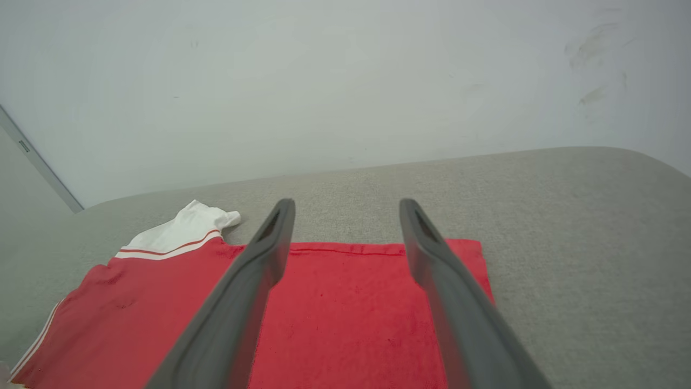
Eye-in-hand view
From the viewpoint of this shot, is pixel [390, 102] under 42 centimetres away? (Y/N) N
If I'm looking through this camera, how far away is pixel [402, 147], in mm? ~587 millimetres
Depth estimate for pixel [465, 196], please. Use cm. ~31.7 centimetres
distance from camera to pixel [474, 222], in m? ~0.276 metres
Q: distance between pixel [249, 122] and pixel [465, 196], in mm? ~497 millimetres
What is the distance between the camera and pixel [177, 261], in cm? ~30.9 centimetres
